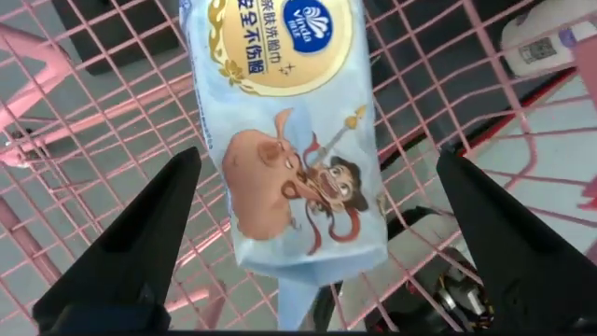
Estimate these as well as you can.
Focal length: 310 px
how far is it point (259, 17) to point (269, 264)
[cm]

approximately 10.5 centimeters

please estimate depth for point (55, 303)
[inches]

approximately 2.6 inches

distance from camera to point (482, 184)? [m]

approximately 0.102 meters

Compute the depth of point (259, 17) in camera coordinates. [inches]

approximately 5.0 inches

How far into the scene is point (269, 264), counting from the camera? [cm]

approximately 13.6 centimeters

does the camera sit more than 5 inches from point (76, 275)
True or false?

false

